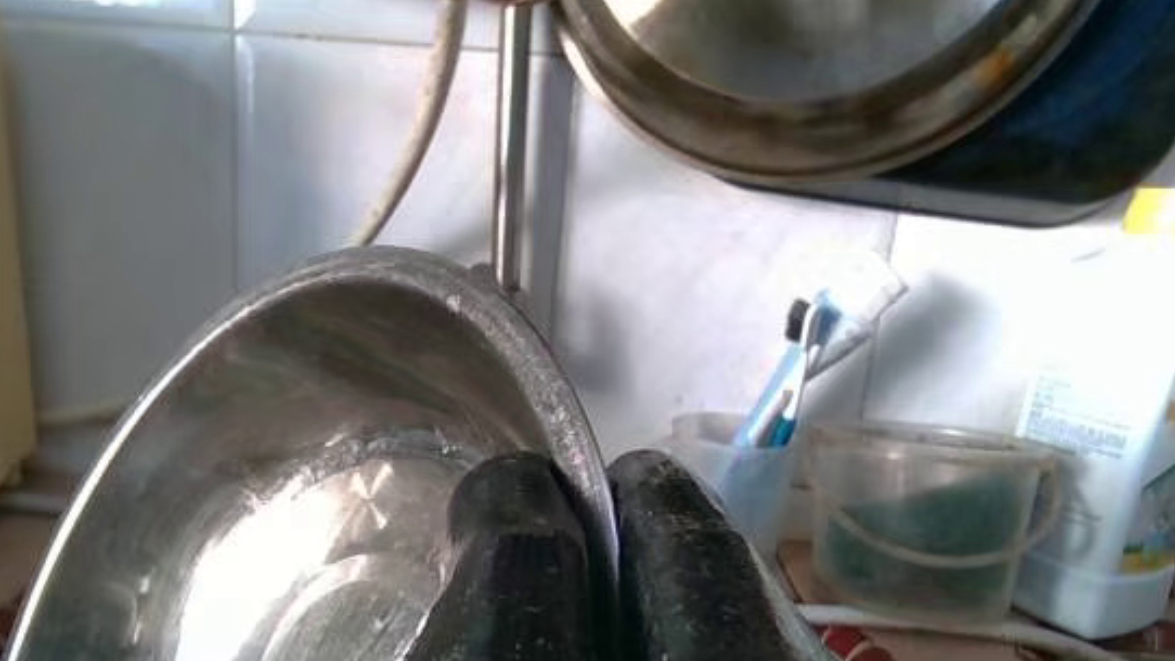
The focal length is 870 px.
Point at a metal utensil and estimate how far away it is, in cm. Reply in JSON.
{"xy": [783, 44], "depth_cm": 39.9}
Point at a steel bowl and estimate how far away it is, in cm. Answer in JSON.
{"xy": [239, 581], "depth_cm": 17.7}
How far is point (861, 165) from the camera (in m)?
0.435
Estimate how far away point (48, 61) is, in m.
0.481
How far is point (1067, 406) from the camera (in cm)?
43.7
